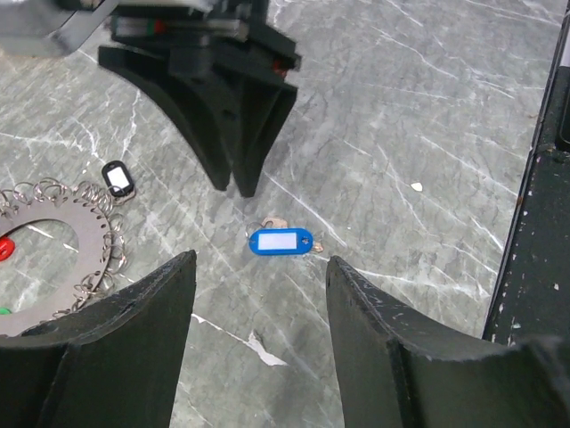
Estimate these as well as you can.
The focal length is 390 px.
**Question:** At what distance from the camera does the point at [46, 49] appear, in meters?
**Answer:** It's about 0.133 m away.

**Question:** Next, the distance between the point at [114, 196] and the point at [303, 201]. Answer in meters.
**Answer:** I'd say 0.169 m.

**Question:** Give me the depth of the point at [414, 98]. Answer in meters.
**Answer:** The point at [414, 98] sits about 0.378 m away.

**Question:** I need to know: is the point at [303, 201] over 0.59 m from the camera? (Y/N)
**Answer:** N

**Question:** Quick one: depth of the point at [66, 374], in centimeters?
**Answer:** 5.7 cm, roughly.

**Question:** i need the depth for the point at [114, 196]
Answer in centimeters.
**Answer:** It's about 34.0 cm away.

